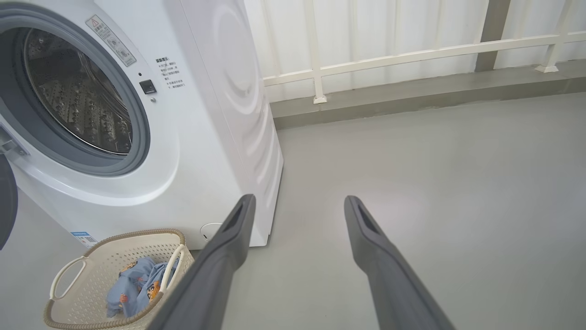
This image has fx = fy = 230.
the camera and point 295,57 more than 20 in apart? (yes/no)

yes

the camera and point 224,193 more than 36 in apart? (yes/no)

no

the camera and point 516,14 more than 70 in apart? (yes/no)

no

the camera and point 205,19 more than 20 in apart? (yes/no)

no

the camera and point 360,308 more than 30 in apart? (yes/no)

no

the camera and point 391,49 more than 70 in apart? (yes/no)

no

